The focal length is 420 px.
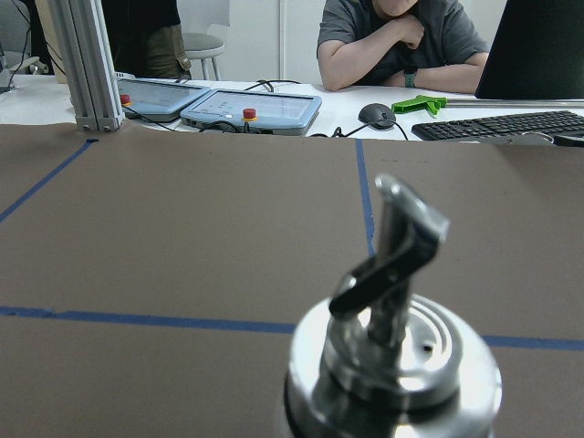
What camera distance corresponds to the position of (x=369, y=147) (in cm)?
63.3

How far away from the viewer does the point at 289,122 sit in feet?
3.004

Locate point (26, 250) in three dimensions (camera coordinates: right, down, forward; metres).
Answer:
(-0.257, 0.032, 0.406)

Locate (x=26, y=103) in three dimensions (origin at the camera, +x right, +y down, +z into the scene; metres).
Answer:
(-0.698, -0.298, 1.099)

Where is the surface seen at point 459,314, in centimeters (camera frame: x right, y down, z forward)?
(13.6, 7.9, 34.5)

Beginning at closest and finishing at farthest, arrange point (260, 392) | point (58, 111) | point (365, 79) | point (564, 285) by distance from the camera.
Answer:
point (260, 392)
point (564, 285)
point (58, 111)
point (365, 79)

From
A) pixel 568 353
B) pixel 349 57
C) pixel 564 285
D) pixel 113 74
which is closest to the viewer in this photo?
pixel 568 353

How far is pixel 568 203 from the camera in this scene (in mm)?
503

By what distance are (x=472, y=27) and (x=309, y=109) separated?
0.601m

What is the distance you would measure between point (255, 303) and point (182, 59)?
59.45 inches

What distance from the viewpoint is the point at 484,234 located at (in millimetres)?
443

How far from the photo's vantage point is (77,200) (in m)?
0.487

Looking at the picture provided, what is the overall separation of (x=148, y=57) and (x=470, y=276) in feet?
5.027

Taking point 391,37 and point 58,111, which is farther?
point 391,37

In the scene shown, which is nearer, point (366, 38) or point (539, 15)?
point (539, 15)

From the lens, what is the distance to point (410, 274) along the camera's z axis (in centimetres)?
15.4

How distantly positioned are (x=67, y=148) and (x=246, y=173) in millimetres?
274

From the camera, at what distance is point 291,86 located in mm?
1253

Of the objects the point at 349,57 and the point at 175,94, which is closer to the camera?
the point at 175,94

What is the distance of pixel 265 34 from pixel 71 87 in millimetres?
1923

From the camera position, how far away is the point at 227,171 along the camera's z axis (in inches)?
21.95

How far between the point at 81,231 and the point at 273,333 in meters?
0.242

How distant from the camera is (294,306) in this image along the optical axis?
1.149 feet
